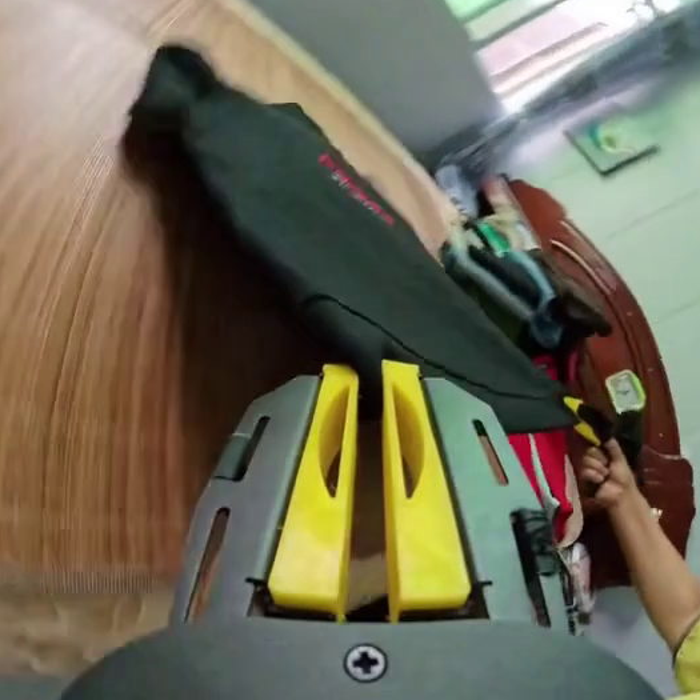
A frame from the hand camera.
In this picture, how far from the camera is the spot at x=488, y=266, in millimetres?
About 1218 millimetres.
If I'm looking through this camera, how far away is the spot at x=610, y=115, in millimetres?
About 2164 millimetres.
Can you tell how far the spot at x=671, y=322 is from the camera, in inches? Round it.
About 64 inches.
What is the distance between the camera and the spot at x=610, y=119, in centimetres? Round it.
About 216 centimetres.
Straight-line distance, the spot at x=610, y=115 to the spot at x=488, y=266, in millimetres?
About 2363 millimetres.
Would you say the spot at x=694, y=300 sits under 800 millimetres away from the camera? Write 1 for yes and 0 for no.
0
